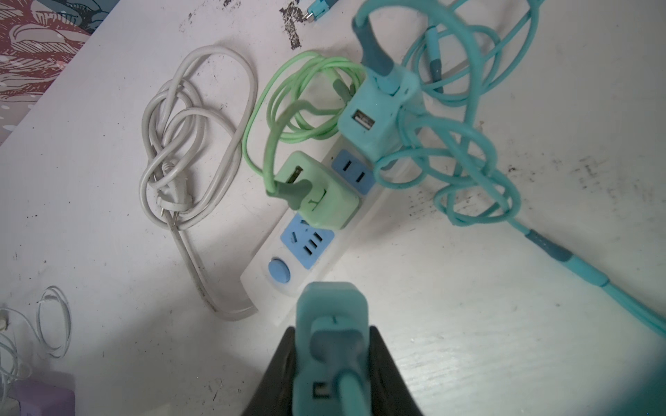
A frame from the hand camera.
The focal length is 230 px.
**Question:** Depth estimate for the spot at (361, 396), please. Report lengths in millimeters. Number only.
**Answer:** 61

**Question:** Depth estimate for the spot at (551, 150), please. Report lengths in millimeters. Number only.
**Answer:** 148

**Question:** Depth estimate for the spot at (269, 329), please. Report lengths in millimeters. Number only.
**Answer:** 214

**Question:** Depth estimate for the spot at (216, 321), please. Report lengths in millimeters. Number only.
**Answer:** 236

**Question:** Depth estimate for the spot at (459, 293), please. Report lengths in millimeters. Number only.
**Answer:** 162

